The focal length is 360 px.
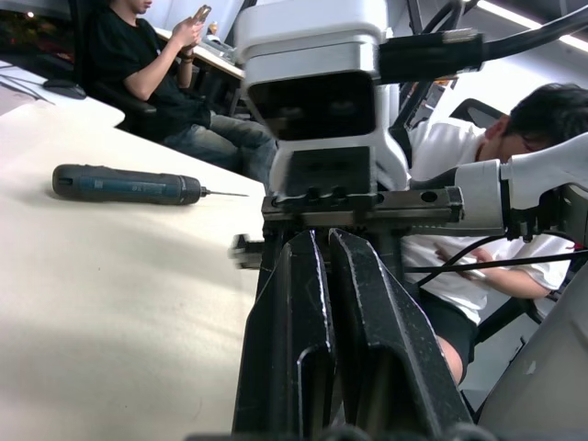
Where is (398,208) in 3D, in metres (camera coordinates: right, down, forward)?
(0.039, -0.004, 0.134)

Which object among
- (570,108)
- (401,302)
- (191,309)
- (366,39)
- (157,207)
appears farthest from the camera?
(570,108)

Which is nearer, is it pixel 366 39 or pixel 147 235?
pixel 366 39

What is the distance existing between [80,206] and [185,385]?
0.24 metres

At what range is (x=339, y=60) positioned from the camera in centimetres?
10.6

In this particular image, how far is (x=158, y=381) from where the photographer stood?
0.26m

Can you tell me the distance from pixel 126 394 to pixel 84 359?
0.126ft

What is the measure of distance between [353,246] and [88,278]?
0.982ft

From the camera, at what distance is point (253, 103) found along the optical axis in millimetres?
121

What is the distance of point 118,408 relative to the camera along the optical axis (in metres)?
0.23

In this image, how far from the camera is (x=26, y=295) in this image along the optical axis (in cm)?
26.8

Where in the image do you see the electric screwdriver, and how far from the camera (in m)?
(125, 184), 0.413 m

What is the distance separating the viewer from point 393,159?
165mm

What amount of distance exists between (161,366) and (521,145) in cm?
95.7

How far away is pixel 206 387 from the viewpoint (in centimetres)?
27.0

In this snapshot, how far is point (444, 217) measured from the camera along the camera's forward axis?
0.13 m

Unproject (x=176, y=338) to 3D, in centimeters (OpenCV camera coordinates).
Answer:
(-9.4, 9.8, 29.6)

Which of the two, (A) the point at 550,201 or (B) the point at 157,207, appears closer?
(A) the point at 550,201
